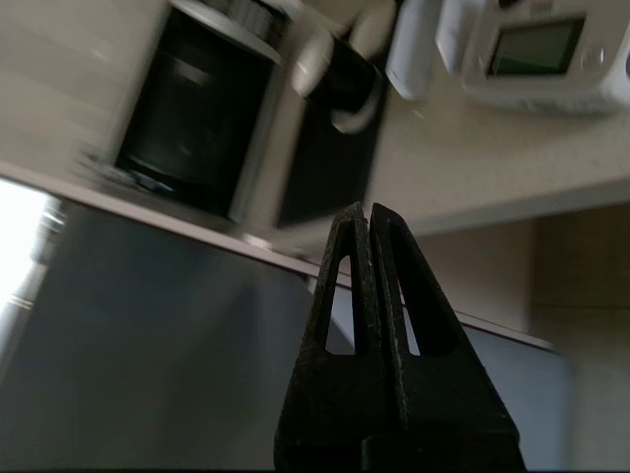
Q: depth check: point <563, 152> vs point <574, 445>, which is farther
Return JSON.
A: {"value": "point <574, 445>"}
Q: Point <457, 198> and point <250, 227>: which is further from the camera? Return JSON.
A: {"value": "point <250, 227>"}
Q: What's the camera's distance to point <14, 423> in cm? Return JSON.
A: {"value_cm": 58.1}
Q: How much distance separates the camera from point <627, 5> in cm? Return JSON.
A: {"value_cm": 31.1}
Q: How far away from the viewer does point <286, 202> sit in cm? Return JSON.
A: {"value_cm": 81.1}
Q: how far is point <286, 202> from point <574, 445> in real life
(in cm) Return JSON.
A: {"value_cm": 89.5}
